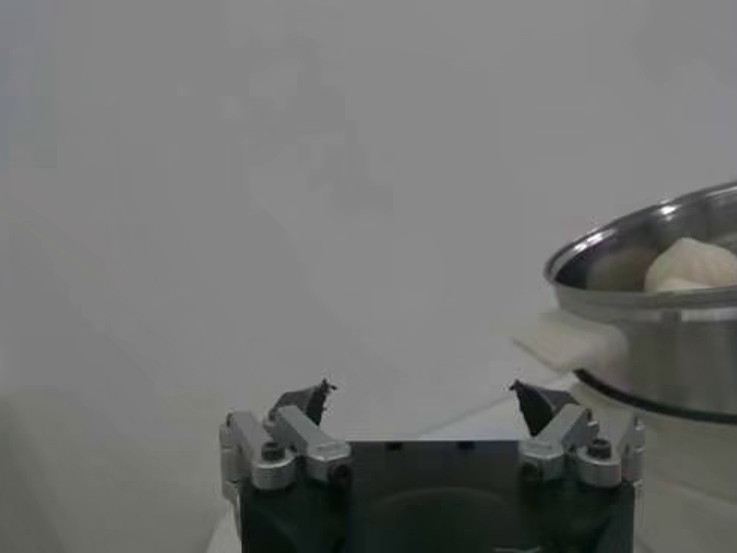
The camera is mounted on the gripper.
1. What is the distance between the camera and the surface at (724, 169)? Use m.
0.665 meters
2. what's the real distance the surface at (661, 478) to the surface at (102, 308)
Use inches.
23.0 inches
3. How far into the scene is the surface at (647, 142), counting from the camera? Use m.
0.646 meters
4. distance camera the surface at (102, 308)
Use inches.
23.4 inches
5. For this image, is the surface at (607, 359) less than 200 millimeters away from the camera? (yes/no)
No
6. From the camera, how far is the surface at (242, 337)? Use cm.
62.0 centimeters
